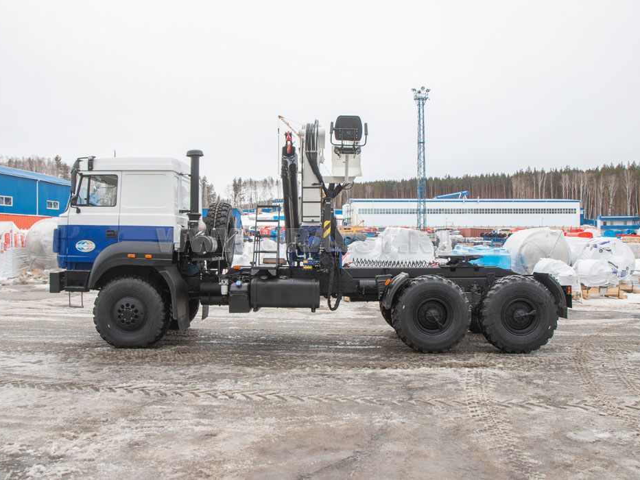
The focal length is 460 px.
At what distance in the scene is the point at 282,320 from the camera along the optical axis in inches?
409

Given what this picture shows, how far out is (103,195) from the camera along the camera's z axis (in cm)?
760

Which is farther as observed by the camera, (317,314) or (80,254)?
(317,314)

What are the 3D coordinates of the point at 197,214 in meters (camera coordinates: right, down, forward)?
(-2.17, -0.46, 8.06)

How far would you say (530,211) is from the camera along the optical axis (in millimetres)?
76692

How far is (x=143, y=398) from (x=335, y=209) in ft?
16.4

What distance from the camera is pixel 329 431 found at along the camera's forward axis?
4528mm

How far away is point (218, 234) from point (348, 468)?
5.20 meters

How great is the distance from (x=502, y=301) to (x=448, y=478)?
4.26 metres

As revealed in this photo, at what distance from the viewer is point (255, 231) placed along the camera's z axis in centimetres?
809

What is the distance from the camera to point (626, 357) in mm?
7338

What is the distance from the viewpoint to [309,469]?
150 inches

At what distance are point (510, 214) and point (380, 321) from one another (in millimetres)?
73181

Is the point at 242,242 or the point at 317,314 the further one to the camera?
the point at 317,314

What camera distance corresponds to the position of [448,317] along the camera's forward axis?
7.33 m

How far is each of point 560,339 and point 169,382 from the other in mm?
6915

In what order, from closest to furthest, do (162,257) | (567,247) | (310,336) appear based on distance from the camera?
(162,257)
(310,336)
(567,247)

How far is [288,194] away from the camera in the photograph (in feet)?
28.1

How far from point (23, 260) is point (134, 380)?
15388 millimetres

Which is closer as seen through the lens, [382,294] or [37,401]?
[37,401]

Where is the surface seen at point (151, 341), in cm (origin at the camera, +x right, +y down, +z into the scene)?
(-276, 167, 742)

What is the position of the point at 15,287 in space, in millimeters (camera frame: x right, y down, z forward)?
(-10719, 1677, 15782)

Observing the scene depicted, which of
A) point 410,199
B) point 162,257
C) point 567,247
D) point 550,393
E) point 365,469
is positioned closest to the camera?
point 365,469
